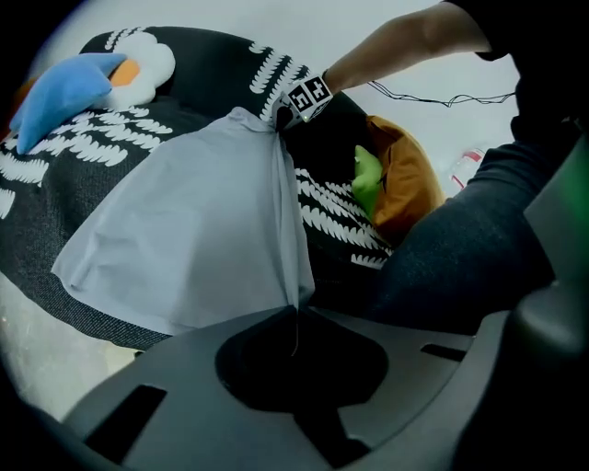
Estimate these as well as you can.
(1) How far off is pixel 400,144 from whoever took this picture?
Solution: ~24.5 centimeters
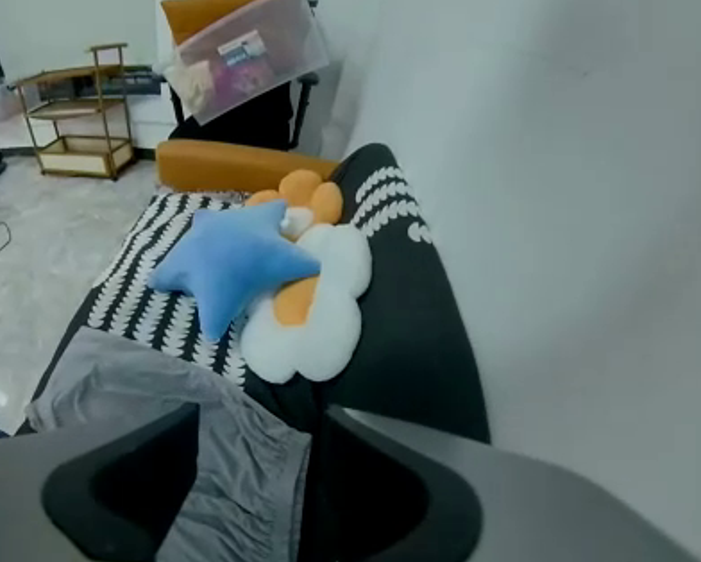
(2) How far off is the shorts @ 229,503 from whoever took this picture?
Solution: ~32.8 centimeters
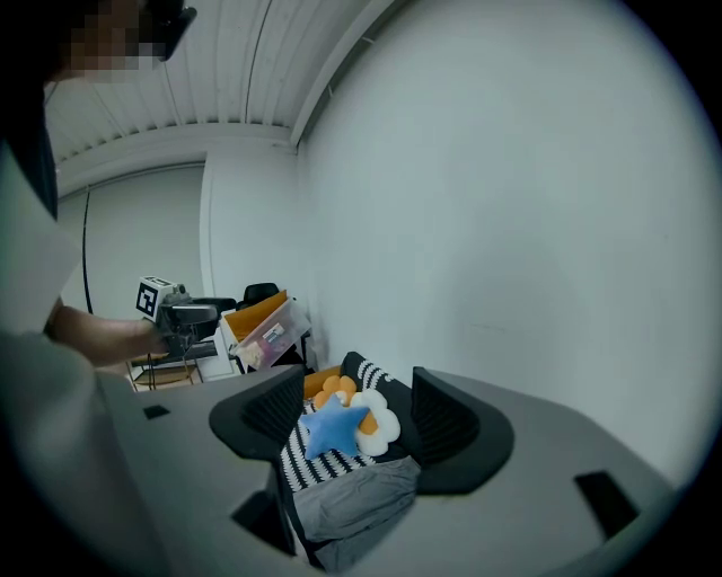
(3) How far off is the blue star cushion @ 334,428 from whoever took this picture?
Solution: ~65.1 centimeters
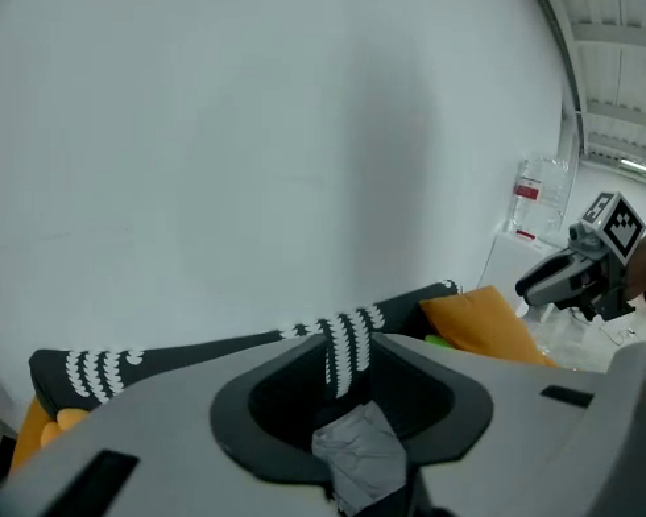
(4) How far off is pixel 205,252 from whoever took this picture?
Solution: ~38.6 centimeters
